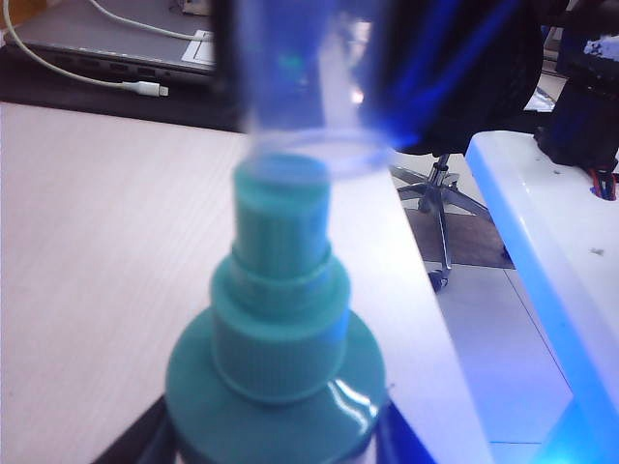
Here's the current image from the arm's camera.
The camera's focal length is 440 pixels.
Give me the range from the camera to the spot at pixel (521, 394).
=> approx. 1052 millimeters
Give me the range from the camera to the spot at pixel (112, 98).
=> approx. 319 millimeters
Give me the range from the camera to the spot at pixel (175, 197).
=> approx. 243 millimeters
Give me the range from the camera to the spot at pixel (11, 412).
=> approx. 140 millimeters
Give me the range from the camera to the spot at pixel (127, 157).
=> approx. 269 millimeters
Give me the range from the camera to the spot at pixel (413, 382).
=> approx. 170 millimeters
